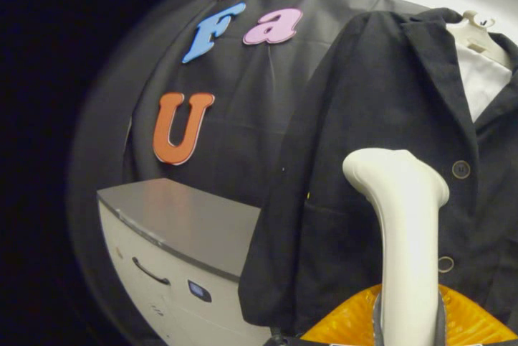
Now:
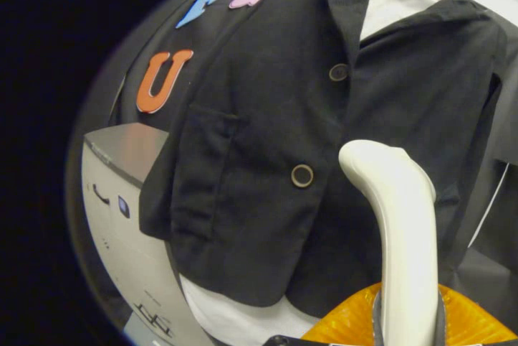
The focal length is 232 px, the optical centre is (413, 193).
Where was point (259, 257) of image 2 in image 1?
hidden
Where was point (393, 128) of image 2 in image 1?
[509, 210]
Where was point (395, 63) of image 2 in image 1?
[501, 152]
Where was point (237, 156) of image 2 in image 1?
hidden
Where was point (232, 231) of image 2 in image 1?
hidden
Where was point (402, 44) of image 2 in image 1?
[502, 131]
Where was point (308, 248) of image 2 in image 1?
hidden
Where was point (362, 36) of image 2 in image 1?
[471, 123]
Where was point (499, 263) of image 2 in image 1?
out of view
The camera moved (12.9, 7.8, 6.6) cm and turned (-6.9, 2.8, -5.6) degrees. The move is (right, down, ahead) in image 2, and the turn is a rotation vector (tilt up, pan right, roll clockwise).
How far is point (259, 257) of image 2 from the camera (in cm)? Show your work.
Match in image 1: hidden, so can't triangulate
Depth by eye ~ 19.6 cm
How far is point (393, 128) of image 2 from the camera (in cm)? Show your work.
Match in image 1: (509, 210)
Lens distortion: too large to triangulate
Depth by eye ~ 22.5 cm
